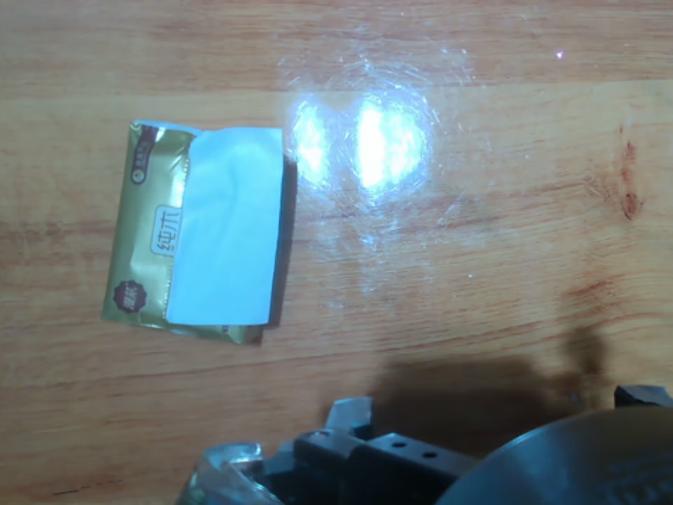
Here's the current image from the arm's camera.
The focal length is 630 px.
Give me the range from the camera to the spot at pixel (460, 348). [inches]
Roughly 16.6 in.
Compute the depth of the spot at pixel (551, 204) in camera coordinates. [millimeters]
Roughly 416 mm.
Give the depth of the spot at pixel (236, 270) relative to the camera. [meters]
Roughly 0.373 m.
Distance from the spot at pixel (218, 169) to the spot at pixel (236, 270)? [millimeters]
Roughly 59 mm.
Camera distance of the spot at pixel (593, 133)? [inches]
Roughly 16.3 in.
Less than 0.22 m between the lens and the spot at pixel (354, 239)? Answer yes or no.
No.
